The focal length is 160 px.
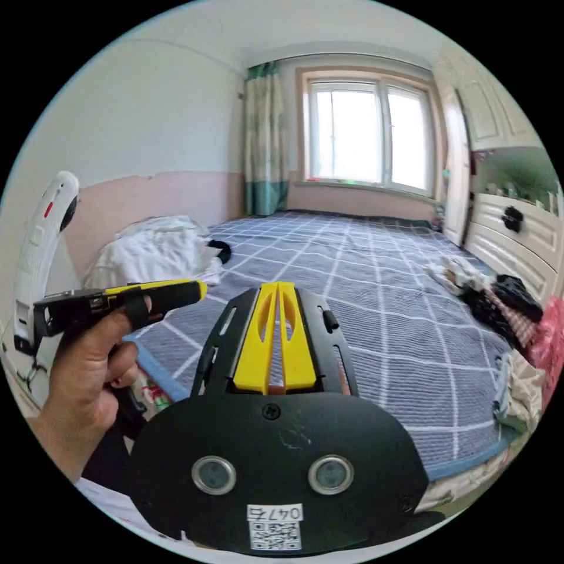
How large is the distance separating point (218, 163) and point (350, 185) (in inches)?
60.61

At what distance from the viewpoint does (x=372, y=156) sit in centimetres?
159.1

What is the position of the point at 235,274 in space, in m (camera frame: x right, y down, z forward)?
(-0.195, -0.044, 0.646)

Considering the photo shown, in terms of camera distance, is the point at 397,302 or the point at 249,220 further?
the point at 249,220

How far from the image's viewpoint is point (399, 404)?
219 mm

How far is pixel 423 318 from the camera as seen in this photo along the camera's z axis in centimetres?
40.9

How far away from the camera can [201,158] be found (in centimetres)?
128.4

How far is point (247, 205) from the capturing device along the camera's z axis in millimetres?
1944

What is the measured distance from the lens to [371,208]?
167.2cm

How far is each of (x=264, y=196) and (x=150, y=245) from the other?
5.217 feet

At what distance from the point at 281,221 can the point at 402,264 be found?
1.222 meters

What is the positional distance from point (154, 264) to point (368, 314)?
2.419ft

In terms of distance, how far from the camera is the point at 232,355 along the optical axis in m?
0.068

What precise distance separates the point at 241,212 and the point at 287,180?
73.7cm

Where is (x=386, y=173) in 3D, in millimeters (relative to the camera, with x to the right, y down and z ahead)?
(1274, -1383, 1526)

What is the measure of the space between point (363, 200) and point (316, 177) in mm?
731

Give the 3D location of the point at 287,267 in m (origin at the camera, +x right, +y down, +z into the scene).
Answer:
(0.016, -0.075, 0.702)

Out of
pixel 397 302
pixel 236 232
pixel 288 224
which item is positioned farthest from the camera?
pixel 288 224

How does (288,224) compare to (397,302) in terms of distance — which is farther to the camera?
(288,224)

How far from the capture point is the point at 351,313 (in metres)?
0.453

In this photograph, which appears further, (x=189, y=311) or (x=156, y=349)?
(x=189, y=311)

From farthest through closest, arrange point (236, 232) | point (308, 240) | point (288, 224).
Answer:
point (288, 224)
point (236, 232)
point (308, 240)

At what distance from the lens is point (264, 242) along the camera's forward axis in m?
0.986
